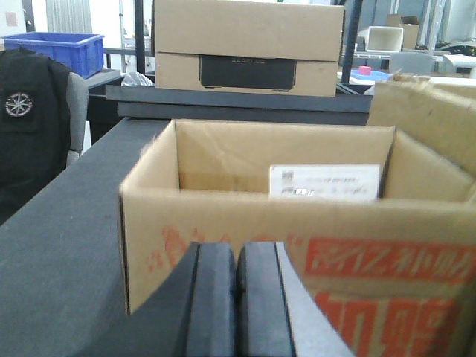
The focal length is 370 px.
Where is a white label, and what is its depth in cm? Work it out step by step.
Location: (324, 183)
Edge pixels: (269, 182), (380, 182)
Apparent size = 380 - 269 = 111 px
Actual size ≈ 10.2 cm
Distance = focal length · actual size / apparent size = 370 · 10.2 / 111 = 34.0 cm
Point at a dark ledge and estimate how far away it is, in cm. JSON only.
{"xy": [238, 104], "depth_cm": 93.8}
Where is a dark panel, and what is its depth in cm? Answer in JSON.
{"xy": [248, 73], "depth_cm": 95.2}
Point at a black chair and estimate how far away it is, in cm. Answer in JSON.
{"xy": [33, 112], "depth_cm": 109.6}
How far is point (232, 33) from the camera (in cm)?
90.9
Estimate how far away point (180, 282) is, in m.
0.084
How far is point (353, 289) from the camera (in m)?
0.208
